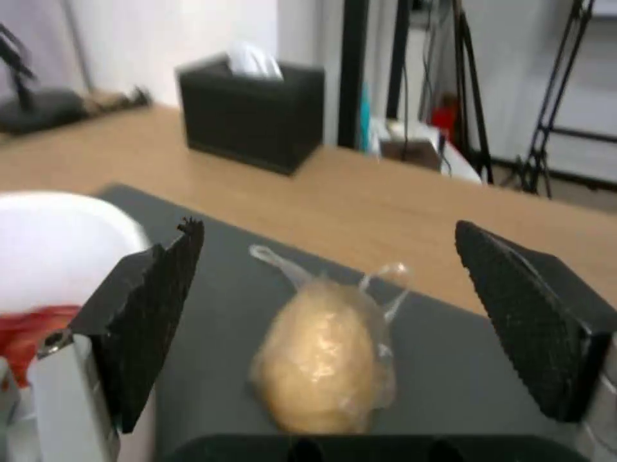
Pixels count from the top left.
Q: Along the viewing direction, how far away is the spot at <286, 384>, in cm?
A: 20.2 centimeters
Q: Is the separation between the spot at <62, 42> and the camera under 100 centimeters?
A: yes
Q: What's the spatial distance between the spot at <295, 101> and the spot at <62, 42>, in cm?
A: 65.0 centimeters
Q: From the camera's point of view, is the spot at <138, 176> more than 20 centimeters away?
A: yes
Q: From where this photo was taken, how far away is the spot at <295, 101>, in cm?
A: 44.0 centimeters
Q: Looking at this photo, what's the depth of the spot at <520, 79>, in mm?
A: 2301 millimeters
